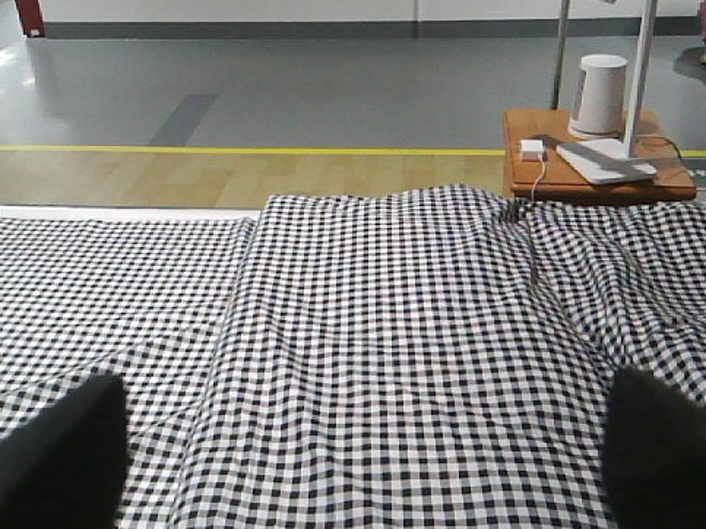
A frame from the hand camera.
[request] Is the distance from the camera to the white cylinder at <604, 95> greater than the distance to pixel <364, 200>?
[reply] Yes
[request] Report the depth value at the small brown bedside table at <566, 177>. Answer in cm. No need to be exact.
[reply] Around 164 centimetres
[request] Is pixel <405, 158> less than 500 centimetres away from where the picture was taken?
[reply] Yes
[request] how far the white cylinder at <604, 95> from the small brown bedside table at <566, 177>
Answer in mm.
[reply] Around 288 millimetres
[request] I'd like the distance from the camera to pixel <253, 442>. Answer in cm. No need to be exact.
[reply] Around 87 centimetres
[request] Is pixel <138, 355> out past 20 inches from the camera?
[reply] Yes
